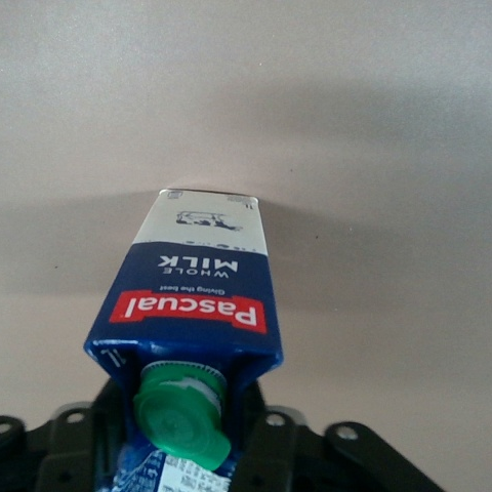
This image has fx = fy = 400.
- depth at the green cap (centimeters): 12.4
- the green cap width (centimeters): 2.8
